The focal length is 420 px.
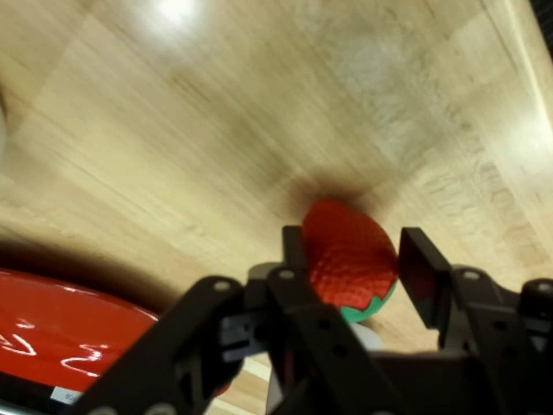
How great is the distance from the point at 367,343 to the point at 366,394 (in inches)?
7.51

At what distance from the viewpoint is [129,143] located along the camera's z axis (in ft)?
0.560

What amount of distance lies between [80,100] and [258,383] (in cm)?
32.8

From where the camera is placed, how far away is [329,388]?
0.075 m

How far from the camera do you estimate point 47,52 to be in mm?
142

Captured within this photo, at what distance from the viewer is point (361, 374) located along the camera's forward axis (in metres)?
0.077

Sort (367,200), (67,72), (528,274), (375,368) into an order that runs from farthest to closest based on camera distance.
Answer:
1. (528,274)
2. (367,200)
3. (67,72)
4. (375,368)

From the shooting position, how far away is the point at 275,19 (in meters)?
0.123

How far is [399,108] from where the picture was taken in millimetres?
140

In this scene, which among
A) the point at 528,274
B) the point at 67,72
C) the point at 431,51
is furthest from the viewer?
the point at 528,274

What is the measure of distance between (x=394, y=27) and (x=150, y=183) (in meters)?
0.120

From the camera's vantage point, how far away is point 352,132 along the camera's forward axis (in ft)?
0.492

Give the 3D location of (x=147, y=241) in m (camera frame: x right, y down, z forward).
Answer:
(-0.070, 0.019, 0.229)

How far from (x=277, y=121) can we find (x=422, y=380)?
97 mm

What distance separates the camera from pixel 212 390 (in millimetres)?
109

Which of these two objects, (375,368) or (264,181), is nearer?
(375,368)

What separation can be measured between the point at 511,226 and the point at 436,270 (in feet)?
0.224

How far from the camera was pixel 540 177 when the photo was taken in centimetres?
15.4

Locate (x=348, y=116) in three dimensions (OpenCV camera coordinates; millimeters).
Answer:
(25, -31, 145)

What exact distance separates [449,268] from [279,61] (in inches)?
3.29

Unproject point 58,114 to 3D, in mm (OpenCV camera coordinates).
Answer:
(-84, -36, 164)

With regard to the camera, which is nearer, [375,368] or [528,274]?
[375,368]

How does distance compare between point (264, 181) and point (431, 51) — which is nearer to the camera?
point (431, 51)
